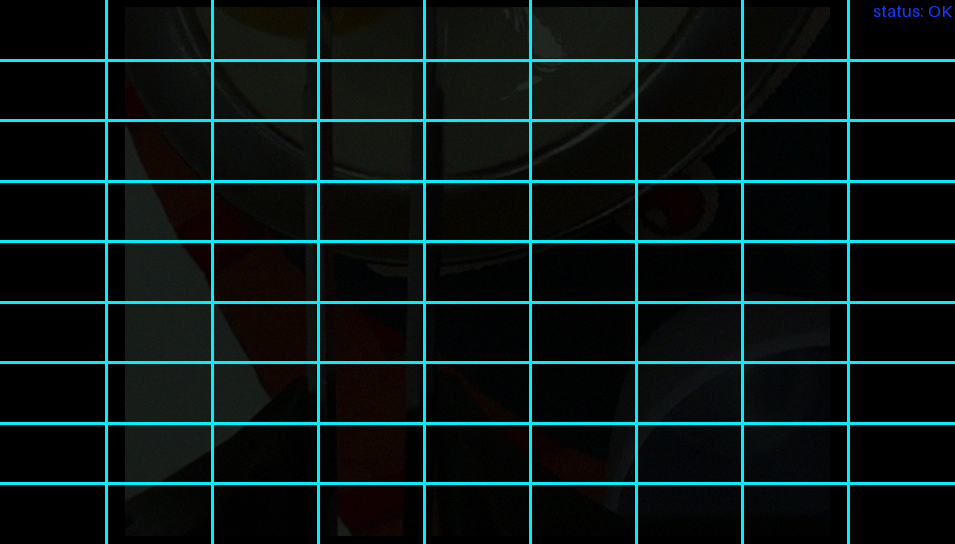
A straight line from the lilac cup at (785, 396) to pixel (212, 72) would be 211 millimetres long.
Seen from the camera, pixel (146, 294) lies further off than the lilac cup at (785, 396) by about 45 millimetres.
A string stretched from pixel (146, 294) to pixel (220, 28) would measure 110 millimetres.
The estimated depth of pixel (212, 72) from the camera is 226 millimetres.
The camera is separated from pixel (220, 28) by 229 millimetres.
